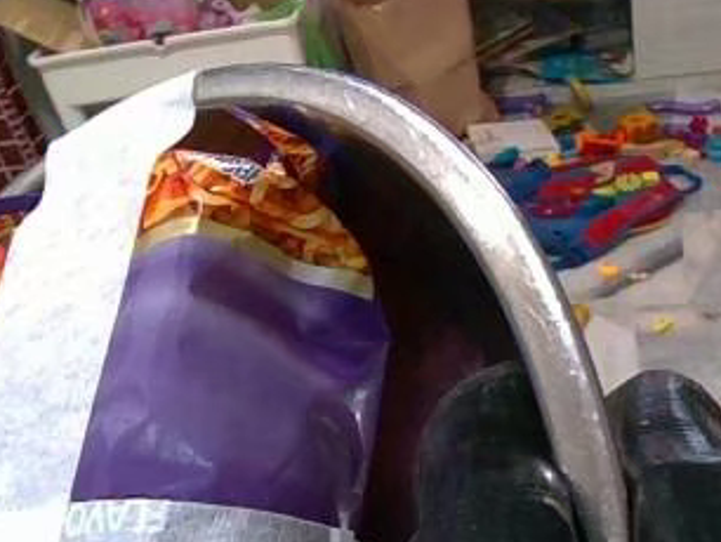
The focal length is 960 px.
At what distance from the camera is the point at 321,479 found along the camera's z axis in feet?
0.356

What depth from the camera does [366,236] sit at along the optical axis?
0.425 ft

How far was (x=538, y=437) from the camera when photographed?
85 millimetres

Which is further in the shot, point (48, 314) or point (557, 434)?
point (48, 314)

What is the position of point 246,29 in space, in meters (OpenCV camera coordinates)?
(-0.178, -0.382, 1.631)

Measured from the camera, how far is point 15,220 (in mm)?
153

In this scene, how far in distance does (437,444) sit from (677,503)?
0.033m

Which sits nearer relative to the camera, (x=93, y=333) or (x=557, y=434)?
(x=557, y=434)

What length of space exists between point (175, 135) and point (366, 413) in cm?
4.3

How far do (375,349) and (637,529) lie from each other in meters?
0.053

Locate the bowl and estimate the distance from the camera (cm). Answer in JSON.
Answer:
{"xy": [519, 262], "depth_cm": 9.7}

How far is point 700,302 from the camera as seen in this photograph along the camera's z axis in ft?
4.464

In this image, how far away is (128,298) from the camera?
0.117m

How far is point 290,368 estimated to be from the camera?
0.372 ft

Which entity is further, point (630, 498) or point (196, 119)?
point (196, 119)

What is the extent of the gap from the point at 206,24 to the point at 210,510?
164.2 cm

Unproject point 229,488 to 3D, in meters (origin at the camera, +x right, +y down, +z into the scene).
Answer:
(-0.014, 0.023, 0.103)

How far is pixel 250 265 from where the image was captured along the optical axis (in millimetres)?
117
